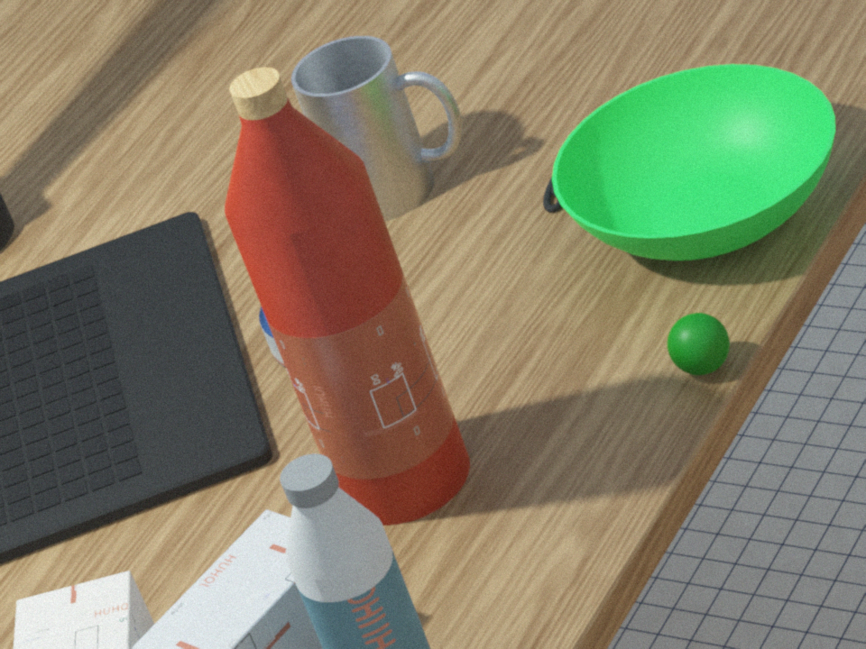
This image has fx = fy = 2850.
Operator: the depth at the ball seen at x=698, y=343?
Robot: 1.80 m
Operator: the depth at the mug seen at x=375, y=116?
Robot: 2.01 m
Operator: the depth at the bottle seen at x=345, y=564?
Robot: 1.57 m
